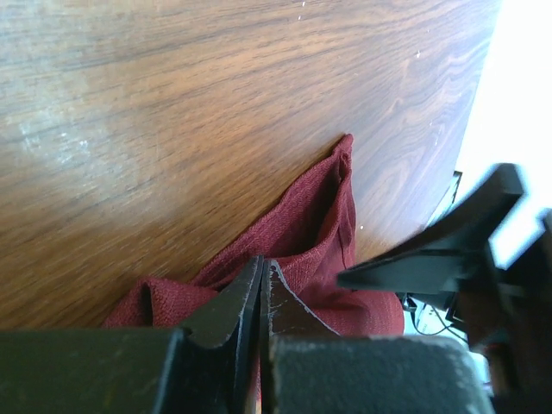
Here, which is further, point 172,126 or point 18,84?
point 172,126

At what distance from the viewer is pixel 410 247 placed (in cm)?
19.4

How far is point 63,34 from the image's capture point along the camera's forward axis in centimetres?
7.0

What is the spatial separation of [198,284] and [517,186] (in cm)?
14.4

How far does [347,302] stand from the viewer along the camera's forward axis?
0.24 metres

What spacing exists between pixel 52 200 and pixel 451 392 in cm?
8.7

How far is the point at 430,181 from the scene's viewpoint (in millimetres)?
473

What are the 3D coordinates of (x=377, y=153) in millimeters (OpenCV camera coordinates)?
(72, -43, 252)

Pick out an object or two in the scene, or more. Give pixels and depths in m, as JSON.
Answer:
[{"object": "napkin", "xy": [319, 216], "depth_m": 0.200}]

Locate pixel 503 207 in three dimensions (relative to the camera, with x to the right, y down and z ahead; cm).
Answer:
(10.3, -0.1, 15.4)

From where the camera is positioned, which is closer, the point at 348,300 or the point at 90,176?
the point at 90,176

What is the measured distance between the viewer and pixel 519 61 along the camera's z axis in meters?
0.56

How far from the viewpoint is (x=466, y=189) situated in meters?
0.71

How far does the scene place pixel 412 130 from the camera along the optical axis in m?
0.31

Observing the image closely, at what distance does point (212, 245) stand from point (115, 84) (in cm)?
6.8

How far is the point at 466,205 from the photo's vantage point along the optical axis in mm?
174

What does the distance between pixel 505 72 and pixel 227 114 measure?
25.31 inches

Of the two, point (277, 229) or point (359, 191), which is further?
point (359, 191)
